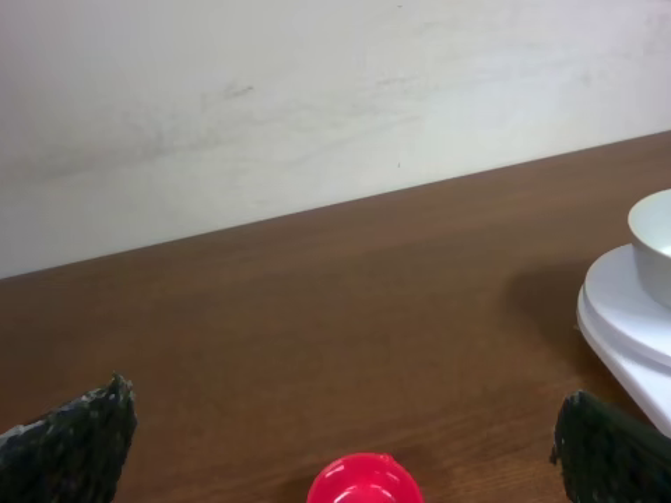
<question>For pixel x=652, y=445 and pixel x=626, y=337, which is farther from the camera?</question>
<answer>Pixel x=626, y=337, I'd say.</answer>
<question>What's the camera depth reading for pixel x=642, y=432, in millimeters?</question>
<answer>Somewhere near 72 millimeters.</answer>
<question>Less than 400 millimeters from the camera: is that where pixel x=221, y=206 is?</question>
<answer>no</answer>
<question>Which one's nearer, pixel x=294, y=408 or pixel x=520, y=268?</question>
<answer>Pixel x=294, y=408 is nearer the lens.</answer>
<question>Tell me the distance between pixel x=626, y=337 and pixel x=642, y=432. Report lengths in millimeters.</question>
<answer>approx 242 millimeters</answer>
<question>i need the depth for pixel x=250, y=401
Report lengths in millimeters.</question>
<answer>About 341 millimeters.</answer>
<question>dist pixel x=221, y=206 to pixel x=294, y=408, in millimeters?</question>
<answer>It's about 364 millimeters.</answer>
